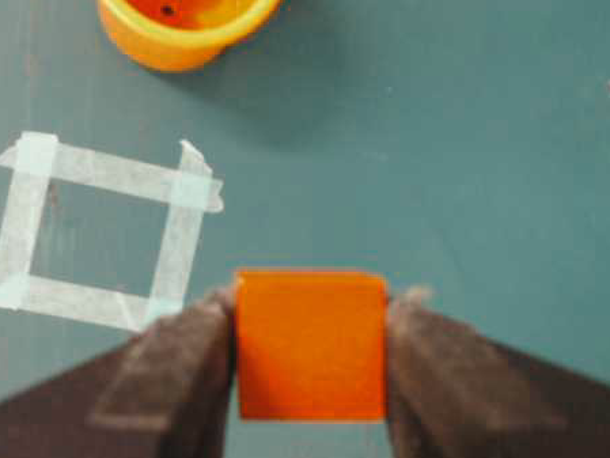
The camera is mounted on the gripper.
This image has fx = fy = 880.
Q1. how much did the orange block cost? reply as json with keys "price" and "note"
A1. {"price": null, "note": "can't tell the price from a photo"}

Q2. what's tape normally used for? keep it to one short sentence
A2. it's normally used for sticking things together or marking off an area.

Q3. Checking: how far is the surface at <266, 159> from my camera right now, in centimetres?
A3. 30cm

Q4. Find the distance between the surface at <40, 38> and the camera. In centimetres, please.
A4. 29cm

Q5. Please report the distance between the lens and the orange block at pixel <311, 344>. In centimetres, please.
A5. 14cm

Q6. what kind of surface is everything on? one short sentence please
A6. it's a flat, dull blue-green surface with a few small marks.

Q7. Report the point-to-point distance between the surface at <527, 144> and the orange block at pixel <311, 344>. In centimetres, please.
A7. 21cm

